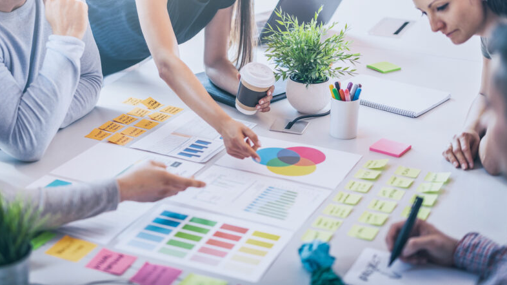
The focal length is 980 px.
longest extent of the printed chart document at (206, 241) - 0.26m
measured depth of the white pot with plant at (308, 60) - 2.07m
farther from camera (the printed chart document at (206, 241) vs the spiral notebook at (398, 95)) - The spiral notebook
which bigger the yellow sticky note at (71, 249) vs the disposable coffee cup at (253, 86) - The disposable coffee cup
the white pot with plant at (308, 60) physical width - 0.23m
